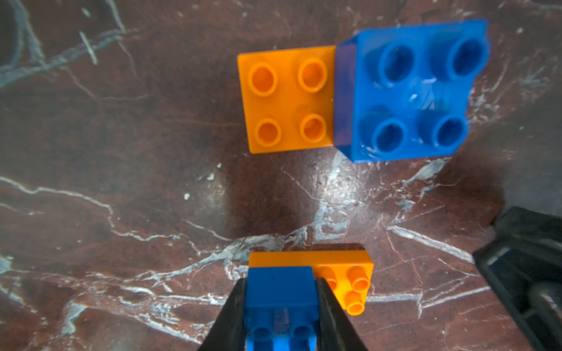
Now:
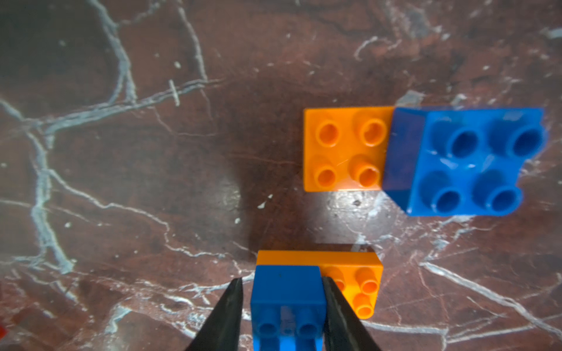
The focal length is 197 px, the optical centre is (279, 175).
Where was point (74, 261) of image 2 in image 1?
[10, 259]
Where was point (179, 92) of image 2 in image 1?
[94, 47]
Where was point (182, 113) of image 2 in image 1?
[103, 73]
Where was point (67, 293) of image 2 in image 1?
[10, 295]
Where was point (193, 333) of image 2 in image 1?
[160, 325]
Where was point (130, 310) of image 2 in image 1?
[85, 306]
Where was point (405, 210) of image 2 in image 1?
[350, 158]
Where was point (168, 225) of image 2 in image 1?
[110, 208]
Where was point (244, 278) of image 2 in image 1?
[205, 260]
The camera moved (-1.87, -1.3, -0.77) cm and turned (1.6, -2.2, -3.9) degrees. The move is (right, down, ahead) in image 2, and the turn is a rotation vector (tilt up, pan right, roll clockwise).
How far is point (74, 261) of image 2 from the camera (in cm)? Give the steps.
Same point in image 1: (10, 259)
Lens distortion: small
Corrected for the turn = (10, 259) rotated by (-1.6, 2.2, 3.9) degrees = (23, 244)
Parallax in x = 23 - 74 = -51 px
Pixels from centre = 23 - 279 = -256 px
Depth = (focal length × move right - pixels from centre × move ahead) / parallax = (197 × (-1.87) - (-256) × (-0.77)) / (-51) = (-368.39 - 197.12) / (-51) = -565.51 / (-51) = 11.1 cm
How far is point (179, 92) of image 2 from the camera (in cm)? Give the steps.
Same point in image 1: (94, 47)
Lens distortion: small, but non-square pixels can throw off triangulation
Depth ≈ 8.1 cm
